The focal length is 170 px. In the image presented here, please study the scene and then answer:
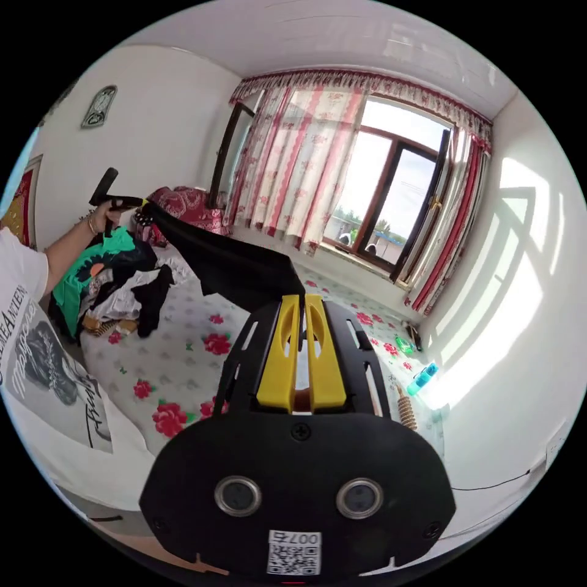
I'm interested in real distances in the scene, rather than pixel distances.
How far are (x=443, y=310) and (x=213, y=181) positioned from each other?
2.83 metres

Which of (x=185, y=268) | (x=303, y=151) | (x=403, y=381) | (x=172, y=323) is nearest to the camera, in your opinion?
(x=172, y=323)

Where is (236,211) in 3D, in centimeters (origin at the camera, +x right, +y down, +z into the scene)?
(-74.9, -117.2, 206.6)

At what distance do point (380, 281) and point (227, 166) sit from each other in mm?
2391

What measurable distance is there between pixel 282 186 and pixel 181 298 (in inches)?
62.00

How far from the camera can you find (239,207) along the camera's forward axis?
2009 mm

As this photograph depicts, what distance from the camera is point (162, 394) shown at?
481 mm

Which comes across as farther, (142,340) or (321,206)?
(321,206)

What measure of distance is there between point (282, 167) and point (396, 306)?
2.00 m

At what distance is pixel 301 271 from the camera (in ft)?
6.14

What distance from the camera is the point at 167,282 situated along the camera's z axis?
3.212ft

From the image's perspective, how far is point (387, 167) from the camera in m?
1.37

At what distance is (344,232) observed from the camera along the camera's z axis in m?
1.88

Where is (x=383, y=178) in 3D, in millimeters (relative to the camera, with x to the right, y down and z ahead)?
(992, -1300, 1435)

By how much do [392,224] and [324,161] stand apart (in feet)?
3.28

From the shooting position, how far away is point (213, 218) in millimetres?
1985

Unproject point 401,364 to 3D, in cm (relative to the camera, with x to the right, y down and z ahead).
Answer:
(82.8, 49.5, 109.1)

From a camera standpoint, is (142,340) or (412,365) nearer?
(142,340)

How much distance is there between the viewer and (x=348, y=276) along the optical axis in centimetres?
184.8

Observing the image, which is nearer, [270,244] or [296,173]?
[296,173]

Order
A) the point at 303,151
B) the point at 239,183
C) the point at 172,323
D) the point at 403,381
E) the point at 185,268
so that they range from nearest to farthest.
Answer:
1. the point at 172,323
2. the point at 403,381
3. the point at 185,268
4. the point at 303,151
5. the point at 239,183

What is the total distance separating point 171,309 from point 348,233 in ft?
6.21

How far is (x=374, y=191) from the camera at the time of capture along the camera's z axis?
1.52 m
